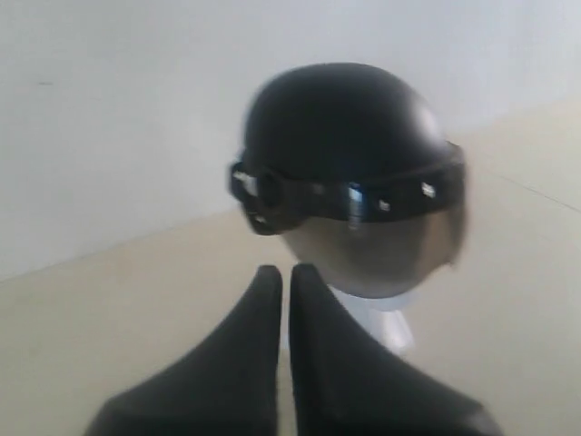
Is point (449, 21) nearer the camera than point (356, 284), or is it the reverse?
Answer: Point (356, 284)
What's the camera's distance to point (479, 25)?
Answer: 1.118 m
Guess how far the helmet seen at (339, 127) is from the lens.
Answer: 0.391 m
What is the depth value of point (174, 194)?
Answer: 0.882 m
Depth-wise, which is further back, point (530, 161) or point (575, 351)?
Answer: Point (530, 161)
